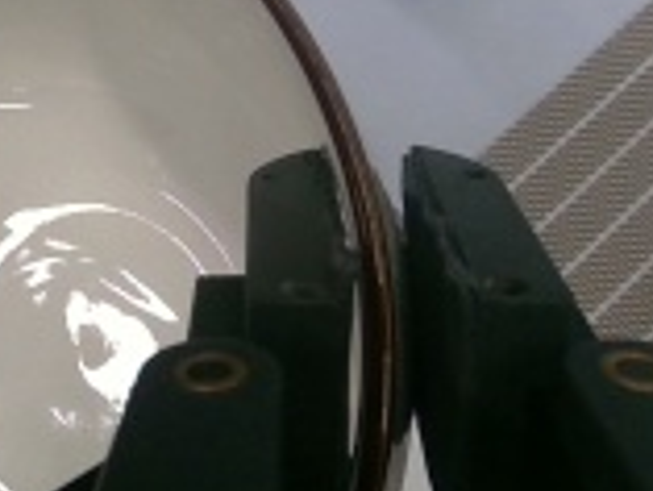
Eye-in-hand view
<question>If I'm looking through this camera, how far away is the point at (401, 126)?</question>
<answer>25.1 cm</answer>
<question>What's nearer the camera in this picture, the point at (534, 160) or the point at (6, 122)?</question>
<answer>The point at (6, 122)</answer>
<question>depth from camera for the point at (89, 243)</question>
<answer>14.6 cm</answer>
